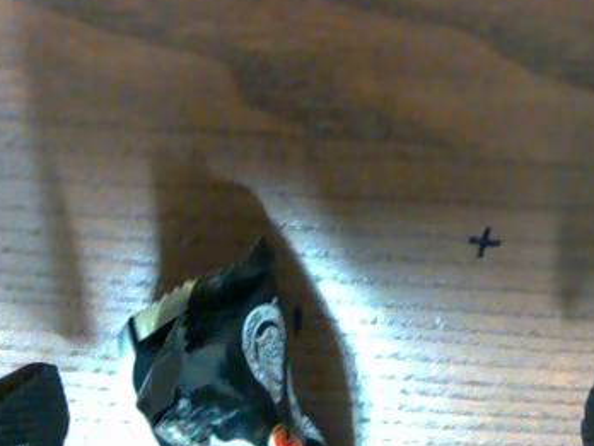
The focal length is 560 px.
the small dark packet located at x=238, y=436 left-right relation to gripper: left
